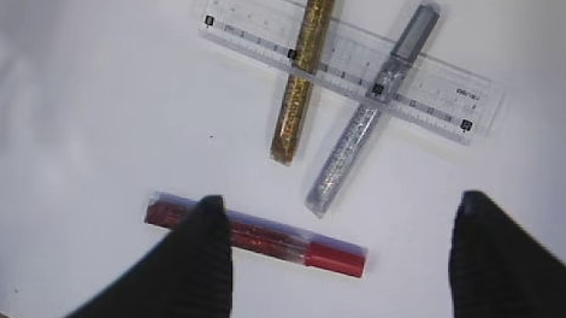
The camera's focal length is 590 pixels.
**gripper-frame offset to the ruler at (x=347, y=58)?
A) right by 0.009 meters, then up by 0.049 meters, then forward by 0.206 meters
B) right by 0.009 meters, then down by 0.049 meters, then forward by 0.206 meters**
B) right by 0.009 meters, then down by 0.049 meters, then forward by 0.206 meters

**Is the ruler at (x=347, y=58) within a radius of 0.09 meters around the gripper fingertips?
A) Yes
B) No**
B) No

